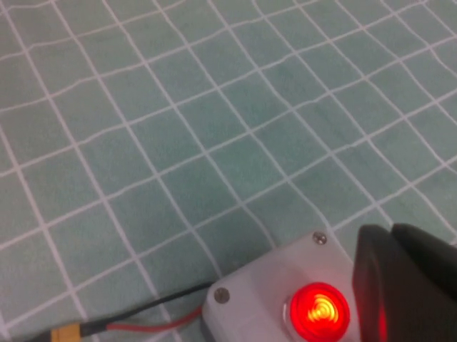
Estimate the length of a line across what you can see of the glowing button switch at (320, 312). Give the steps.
Actual span ≈ 2.5 cm
Edge pixels: (289, 312), (349, 312)
Span in pixels = 349 - 289 = 60 px
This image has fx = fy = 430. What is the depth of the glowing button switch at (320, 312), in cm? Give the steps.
Depth = focal length * actual span / span in pixels = 430 * 2.5 / 60 = 17.9 cm
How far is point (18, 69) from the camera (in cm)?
32.1
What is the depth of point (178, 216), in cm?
27.7
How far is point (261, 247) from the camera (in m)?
0.27
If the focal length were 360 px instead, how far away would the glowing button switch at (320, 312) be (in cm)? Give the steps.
Depth = focal length * actual span / span in pixels = 360 * 2.5 / 60 = 15.0 cm
